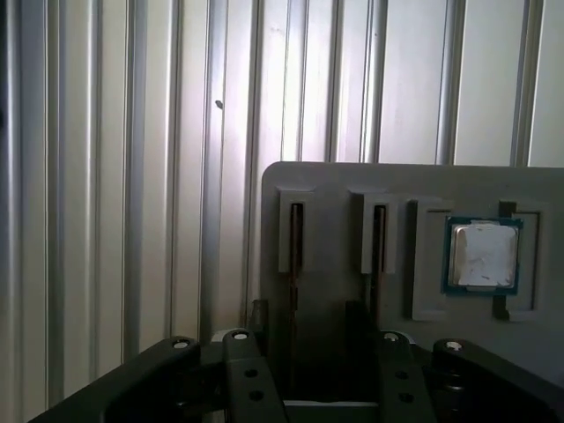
(1) Estimate how far the ram at pixel (295, 242) lies from the small square chip at pixel (482, 256) in the physical scene.
Solution: 8.9 cm
(2) For this image, is the small square chip at pixel (482, 256) less than 39 cm away from the camera? Write 1 for yes and 0 for no.
Solution: 1
(3) Could you check if the ram at pixel (295, 242) is closer to the camera than 20 cm? Write 1 for yes and 0 for no.
Solution: 1
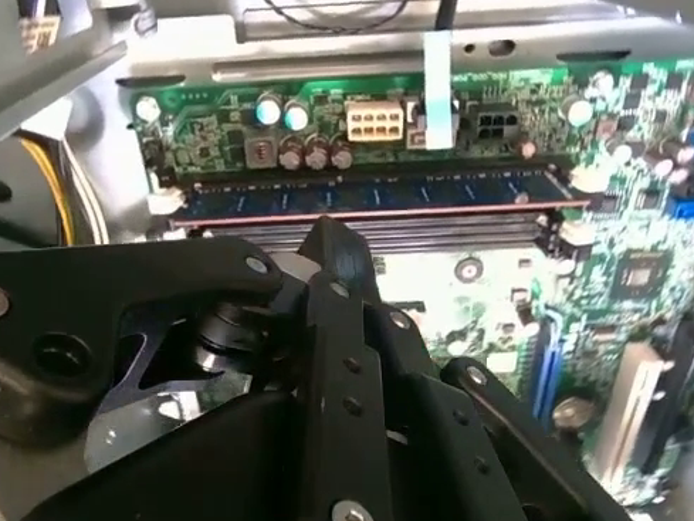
(4) Estimate how far the ram at pixel (373, 192) lies from the spot at pixel (572, 349) in the physical scene.
Solution: 13.3 cm
(5) For this image, is the ram at pixel (373, 192) less than 30 cm away from the camera? Write 1 for yes and 0 for no.
Solution: 1
(6) Could you check if the spot at pixel (515, 114) is closer to the camera than 40 cm? Write 1 for yes and 0 for no.
Solution: 1
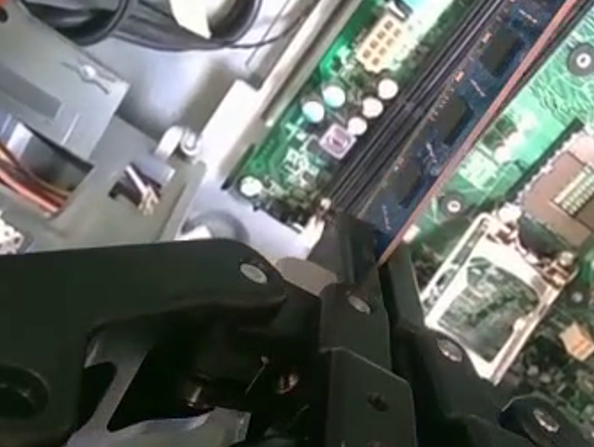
(7) Estimate how far the spot at pixel (337, 312) lies from the ram at pixel (507, 41) in the physical scene.
Solution: 6.9 cm
(8) For this image, is the spot at pixel (337, 312) less than 5.3 cm away from the camera? Write 1 for yes and 0 for no.
Solution: 0
(9) Could you check if the spot at pixel (557, 381) is closer to the camera than 50 cm? Write 1 for yes and 0 for no.
Solution: 1
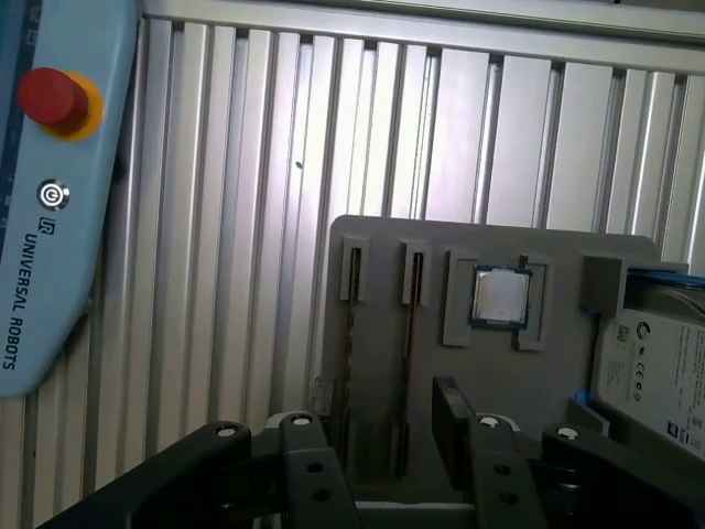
(10) Estimate how far the small square chip at pixel (501, 298) lies from the red button at pixel (50, 98) in the physical scene.
Solution: 26.7 cm
(11) For this image, is the grey tray at pixel (398, 237) less than 50 cm away from the camera? Write 1 for yes and 0 for no.
Solution: 1
(12) Could you check if the spot at pixel (674, 336) is closer to the camera than 9.4 cm? Write 1 for yes and 0 for no.
Solution: 0
